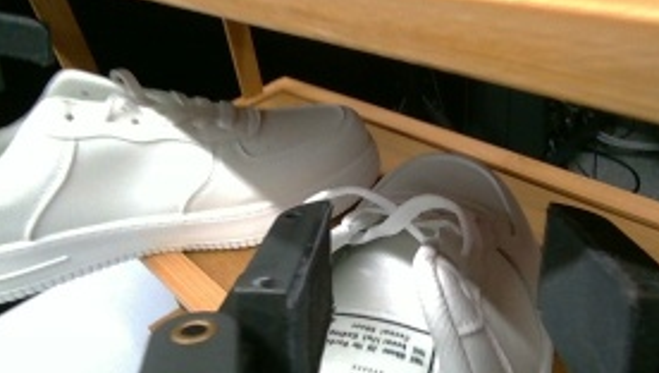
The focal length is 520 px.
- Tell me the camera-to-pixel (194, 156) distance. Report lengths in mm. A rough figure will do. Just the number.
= 312
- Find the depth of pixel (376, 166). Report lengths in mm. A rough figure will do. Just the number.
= 359
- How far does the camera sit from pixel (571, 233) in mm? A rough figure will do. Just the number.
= 84
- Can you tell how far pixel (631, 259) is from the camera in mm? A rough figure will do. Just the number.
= 74
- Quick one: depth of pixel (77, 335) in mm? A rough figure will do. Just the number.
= 558
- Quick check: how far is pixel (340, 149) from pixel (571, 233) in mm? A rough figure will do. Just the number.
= 254
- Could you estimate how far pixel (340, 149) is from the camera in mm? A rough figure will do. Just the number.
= 334
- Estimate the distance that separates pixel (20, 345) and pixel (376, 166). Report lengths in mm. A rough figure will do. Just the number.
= 442
